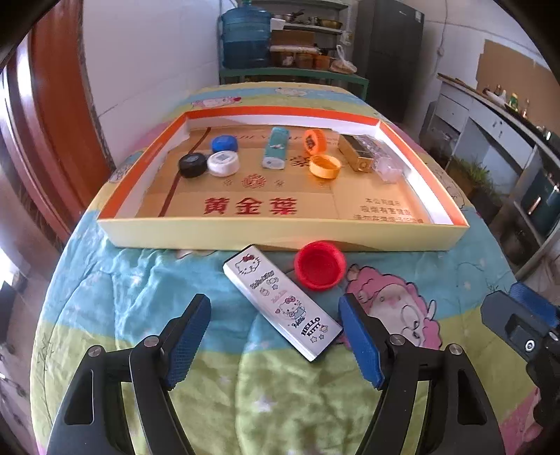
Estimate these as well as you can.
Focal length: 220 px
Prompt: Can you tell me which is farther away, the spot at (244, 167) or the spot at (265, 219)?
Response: spot at (244, 167)

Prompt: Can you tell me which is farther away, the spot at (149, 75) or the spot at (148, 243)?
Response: spot at (149, 75)

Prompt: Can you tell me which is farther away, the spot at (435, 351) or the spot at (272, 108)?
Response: spot at (272, 108)

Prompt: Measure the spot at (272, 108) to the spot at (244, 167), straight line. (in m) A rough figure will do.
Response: 0.13

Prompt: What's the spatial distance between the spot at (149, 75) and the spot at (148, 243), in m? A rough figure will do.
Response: 0.40

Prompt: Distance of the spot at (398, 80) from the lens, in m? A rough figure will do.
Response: 1.46

